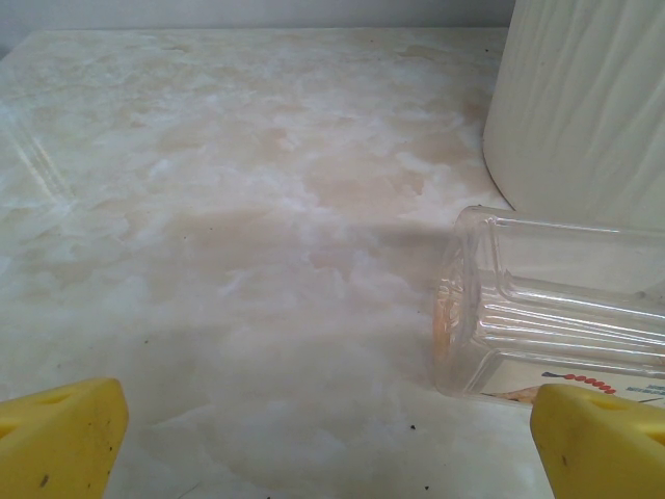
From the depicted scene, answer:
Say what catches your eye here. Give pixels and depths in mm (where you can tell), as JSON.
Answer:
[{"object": "clear bottle", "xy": [540, 312]}, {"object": "bin wall", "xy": [582, 104], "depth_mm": 164}]

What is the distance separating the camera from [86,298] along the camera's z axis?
0.613ft

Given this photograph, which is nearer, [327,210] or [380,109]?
[327,210]

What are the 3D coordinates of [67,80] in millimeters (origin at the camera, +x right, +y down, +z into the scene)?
(-208, -138, 324)

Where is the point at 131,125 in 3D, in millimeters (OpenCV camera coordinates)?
(-134, -88, 281)

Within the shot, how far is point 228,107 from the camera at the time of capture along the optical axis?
11.65 inches

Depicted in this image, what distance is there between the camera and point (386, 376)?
162mm

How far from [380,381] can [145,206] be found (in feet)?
0.521

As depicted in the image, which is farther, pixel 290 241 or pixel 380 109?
pixel 380 109

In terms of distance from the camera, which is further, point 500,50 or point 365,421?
point 500,50

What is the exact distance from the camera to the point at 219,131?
10.88 inches

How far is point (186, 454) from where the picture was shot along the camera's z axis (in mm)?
143

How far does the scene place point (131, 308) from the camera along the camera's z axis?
0.183 metres

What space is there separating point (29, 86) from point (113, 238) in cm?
20.4

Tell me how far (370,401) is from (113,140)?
0.770 ft

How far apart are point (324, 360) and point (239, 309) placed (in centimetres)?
4.6

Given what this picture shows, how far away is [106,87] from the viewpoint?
31.7 cm

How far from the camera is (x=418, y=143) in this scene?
266mm
